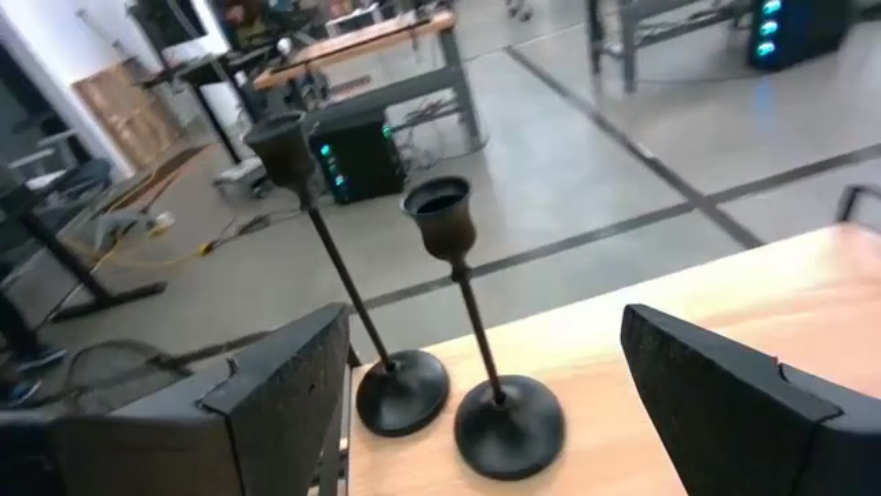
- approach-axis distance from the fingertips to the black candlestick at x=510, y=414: 12 centimetres.
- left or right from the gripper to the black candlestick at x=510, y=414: Right.
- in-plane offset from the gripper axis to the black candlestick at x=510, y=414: Right: 3 centimetres, then down: 13 centimetres.
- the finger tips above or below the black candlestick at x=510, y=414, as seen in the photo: Above.
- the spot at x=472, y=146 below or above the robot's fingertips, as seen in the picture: Above.
